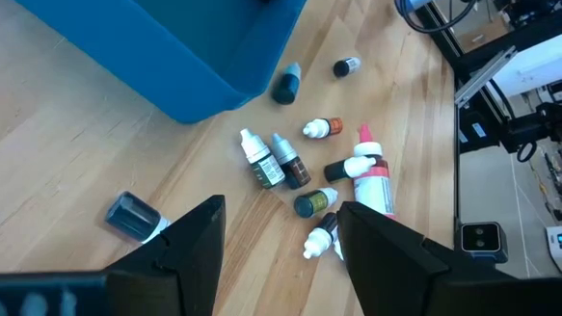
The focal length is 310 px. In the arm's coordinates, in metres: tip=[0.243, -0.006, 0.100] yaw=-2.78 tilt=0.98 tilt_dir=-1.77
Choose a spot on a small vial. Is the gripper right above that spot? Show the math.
Small vial: pixel (135, 216)
Where the gripper would land: (158, 248)
Offset right in the image ≈ -0.022 m
Offset up in the image ≈ 0.013 m
Image right, in the arm's axes = (cos(yaw), sin(yaw)) = (cos(-2.78), sin(-2.78)) = (-0.935, -0.354)
Image up, in the arm's axes = (-sin(yaw), cos(yaw)) = (0.354, -0.935)
Move = offset right * image right + offset up * image up = -0.022 * (-0.935, -0.354) + 0.013 * (0.354, -0.935) = (0.025, -0.004) m
New position = tip + move = (0.243, -0.006) + (0.025, -0.004) = (0.268, -0.010) m
Length of the move = sqrt(0.025^2 + (-0.004)^2) = 0.025 m
Lined up (within 0.02 m)? 0.025 >= 0.02, so no
